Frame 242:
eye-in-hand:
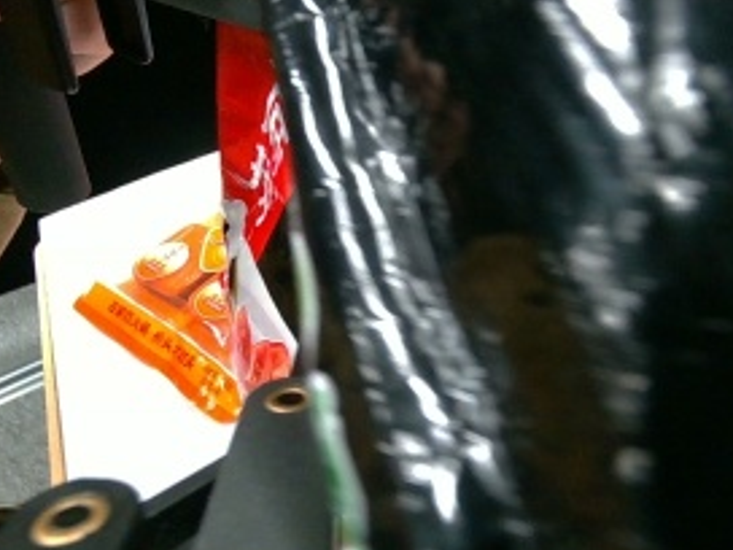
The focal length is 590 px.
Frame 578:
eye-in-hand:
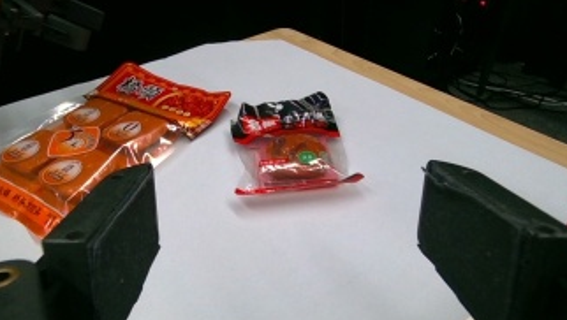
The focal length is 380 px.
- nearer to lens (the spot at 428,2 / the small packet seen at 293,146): small packet seen at 293,146
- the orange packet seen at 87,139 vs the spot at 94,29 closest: orange packet seen at 87,139
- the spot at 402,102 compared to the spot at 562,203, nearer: spot at 562,203
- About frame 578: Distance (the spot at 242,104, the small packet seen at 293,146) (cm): 10.1
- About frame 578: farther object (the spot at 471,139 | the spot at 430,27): spot at 430,27
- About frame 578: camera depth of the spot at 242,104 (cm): 44.5
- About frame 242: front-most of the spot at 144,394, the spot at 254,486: spot at 254,486
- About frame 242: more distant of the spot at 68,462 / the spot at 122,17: spot at 68,462
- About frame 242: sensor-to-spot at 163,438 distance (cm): 32.2
